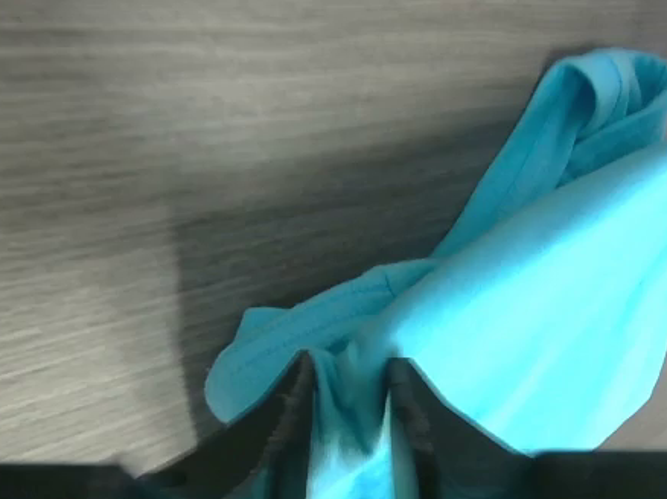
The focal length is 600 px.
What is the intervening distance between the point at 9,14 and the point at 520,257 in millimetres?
141

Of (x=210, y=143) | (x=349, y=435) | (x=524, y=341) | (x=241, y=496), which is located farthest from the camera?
(x=524, y=341)

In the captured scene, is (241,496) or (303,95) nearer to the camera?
(241,496)

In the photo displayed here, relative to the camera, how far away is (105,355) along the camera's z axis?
179 mm

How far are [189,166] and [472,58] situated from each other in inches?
4.21

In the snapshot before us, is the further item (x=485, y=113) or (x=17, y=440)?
(x=485, y=113)

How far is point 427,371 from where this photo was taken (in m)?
0.163

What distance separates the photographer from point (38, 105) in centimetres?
14.7

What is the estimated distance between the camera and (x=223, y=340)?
0.654ft

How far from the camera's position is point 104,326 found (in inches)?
6.90

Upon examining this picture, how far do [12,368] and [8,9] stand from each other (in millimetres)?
91

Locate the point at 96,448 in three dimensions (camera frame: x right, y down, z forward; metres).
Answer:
(-0.075, 0.063, 0.188)

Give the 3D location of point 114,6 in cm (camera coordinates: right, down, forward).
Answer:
(-5.1, -5.7, 14.8)

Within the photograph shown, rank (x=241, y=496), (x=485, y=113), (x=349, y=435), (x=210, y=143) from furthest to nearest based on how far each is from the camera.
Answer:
1. (x=485, y=113)
2. (x=210, y=143)
3. (x=349, y=435)
4. (x=241, y=496)

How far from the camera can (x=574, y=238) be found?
0.184 meters

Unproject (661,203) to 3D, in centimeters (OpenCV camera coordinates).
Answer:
(12.1, -1.7, 21.4)

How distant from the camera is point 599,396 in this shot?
267 mm

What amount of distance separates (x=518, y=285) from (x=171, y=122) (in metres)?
0.109

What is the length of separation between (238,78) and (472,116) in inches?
3.69

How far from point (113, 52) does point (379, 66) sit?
0.080 metres

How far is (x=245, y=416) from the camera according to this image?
102 millimetres

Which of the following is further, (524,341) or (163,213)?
(524,341)

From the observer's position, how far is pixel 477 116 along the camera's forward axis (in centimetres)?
22.3
